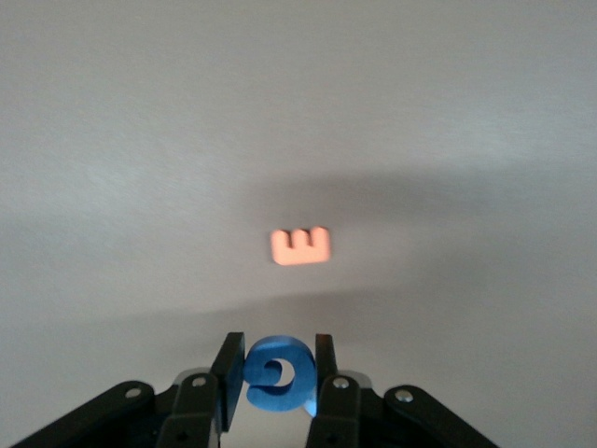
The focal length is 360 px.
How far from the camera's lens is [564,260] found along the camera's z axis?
0.23 meters

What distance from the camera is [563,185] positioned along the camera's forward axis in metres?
0.23

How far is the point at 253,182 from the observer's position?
217 mm

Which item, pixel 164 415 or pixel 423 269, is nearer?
pixel 164 415

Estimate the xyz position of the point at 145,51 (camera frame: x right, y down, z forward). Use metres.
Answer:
(-0.090, -0.102, 0.207)

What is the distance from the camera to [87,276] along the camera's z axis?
21.8 centimetres

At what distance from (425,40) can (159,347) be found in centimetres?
24.8

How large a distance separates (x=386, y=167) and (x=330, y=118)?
0.148ft

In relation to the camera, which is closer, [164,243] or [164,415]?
[164,415]

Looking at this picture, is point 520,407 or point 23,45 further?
point 520,407

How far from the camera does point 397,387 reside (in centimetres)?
11.2

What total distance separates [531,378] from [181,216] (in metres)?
0.25

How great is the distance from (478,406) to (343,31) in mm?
255

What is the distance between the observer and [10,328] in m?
0.22

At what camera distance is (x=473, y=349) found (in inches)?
9.25

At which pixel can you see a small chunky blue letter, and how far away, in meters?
(276, 372), 0.152 meters

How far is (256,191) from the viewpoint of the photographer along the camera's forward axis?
21.8 centimetres

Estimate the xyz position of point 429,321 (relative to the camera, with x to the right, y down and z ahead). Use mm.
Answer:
(82, 60, 231)
